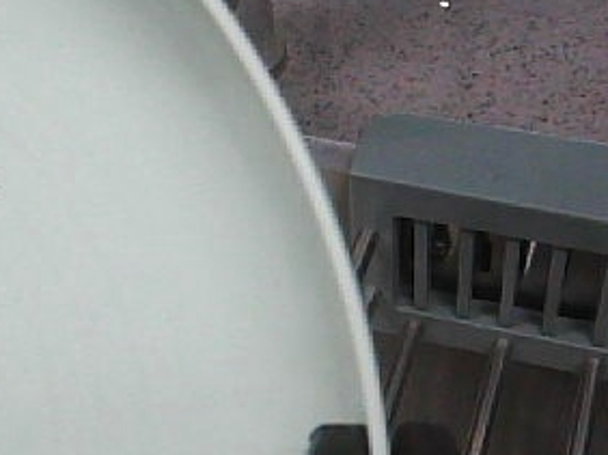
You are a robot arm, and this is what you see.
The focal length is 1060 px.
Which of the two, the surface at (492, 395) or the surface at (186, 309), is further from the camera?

surface at (492, 395)

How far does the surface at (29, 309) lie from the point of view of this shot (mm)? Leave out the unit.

151

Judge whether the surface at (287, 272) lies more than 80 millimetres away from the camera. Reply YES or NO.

YES

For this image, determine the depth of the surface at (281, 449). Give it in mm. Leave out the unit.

135

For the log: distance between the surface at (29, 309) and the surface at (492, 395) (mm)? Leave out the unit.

257

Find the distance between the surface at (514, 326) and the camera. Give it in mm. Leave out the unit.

399

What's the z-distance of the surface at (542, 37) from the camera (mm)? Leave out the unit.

423

